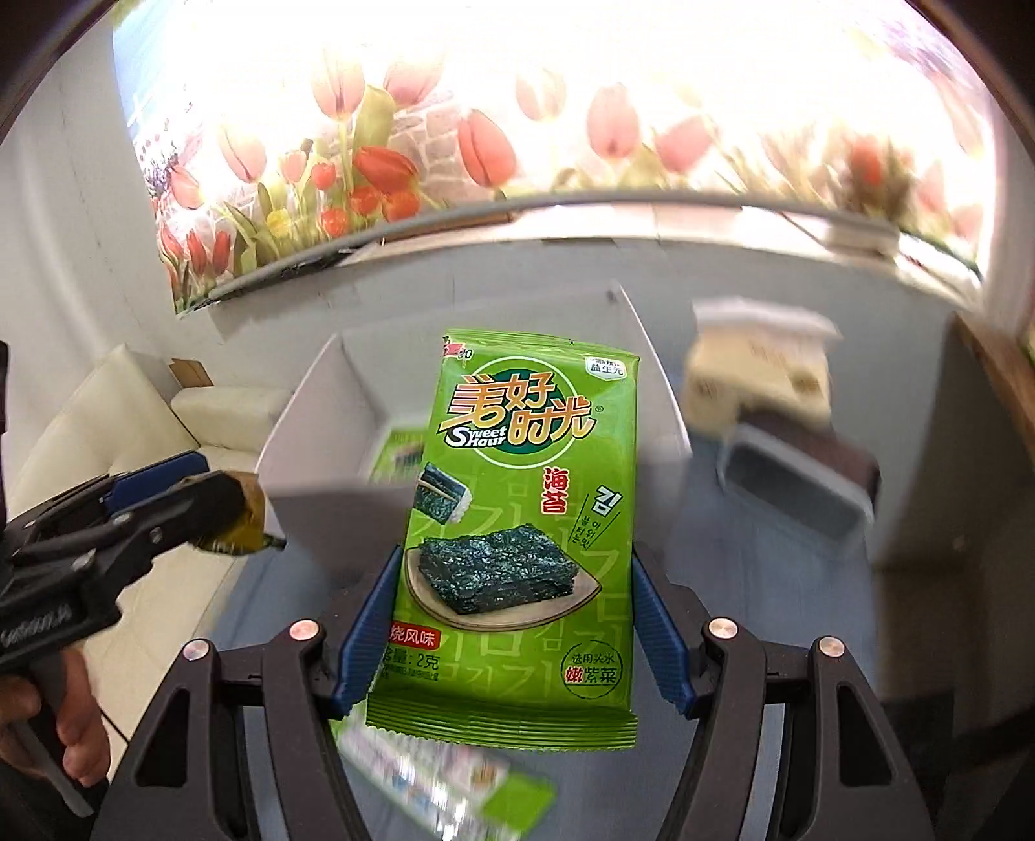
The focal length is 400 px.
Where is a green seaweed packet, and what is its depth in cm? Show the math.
Location: (524, 517)
Opposite edges: (406, 529), (632, 553)
Apparent size = sqrt((632 - 406)^2 + (553 - 529)^2) = 227 px
True size ≈ 6.5 cm
Depth = focal length * true size / apparent size = 400 * 6.5 / 227 = 11.5 cm
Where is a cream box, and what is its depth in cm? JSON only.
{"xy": [757, 369], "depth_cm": 27.9}
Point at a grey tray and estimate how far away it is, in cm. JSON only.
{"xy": [795, 491], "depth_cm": 24.0}
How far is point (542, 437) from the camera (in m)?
0.126
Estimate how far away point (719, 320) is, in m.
0.270
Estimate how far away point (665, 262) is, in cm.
41.1
